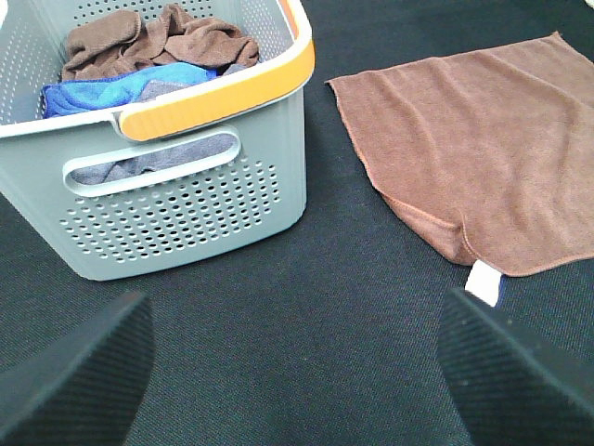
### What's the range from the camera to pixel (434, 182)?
478 mm

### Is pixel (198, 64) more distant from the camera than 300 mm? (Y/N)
Y

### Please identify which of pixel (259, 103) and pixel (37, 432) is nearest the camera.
Pixel (37, 432)

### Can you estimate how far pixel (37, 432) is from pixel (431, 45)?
674 mm

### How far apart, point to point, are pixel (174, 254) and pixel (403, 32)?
478 mm

